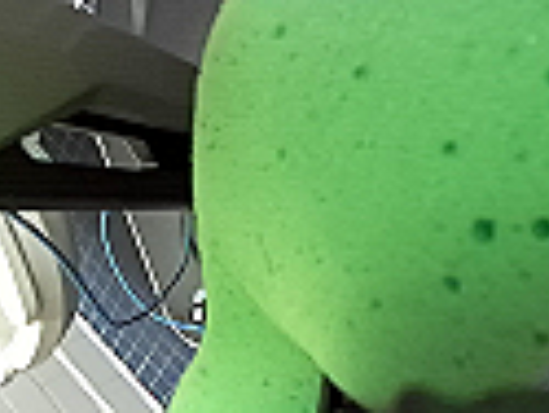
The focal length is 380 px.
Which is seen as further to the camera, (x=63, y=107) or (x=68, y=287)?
(x=68, y=287)

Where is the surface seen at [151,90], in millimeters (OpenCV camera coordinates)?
(-52, -50, 167)

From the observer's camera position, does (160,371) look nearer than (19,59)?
No

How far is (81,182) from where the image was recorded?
0.511 ft

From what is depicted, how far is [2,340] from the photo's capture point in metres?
0.601

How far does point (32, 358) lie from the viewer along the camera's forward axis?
0.546m

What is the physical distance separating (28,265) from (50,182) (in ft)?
1.452

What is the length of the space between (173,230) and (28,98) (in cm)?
39.7

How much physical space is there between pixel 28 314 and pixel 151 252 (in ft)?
0.575

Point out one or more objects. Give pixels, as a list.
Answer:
- sponge [419, 186]

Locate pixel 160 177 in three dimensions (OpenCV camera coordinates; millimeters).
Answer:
(-56, -14, 193)

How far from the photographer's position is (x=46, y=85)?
132mm

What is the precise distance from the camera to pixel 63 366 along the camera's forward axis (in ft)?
3.378

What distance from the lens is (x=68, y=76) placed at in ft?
0.451

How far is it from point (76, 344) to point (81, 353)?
28 millimetres

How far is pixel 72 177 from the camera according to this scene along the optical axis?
153 millimetres

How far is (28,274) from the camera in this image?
1.665ft
